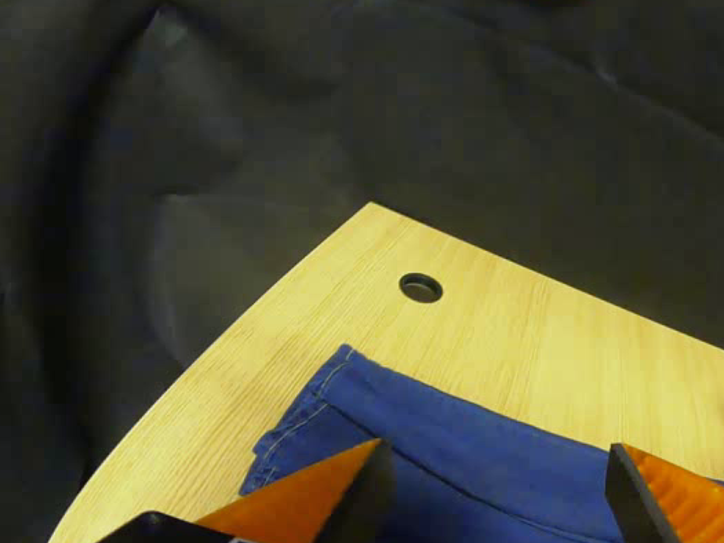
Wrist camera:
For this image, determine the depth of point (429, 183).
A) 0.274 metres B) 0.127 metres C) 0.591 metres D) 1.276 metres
C) 0.591 metres
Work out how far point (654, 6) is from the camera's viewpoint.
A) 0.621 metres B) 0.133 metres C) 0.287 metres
C) 0.287 metres
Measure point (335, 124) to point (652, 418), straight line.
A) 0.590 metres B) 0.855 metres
A) 0.590 metres
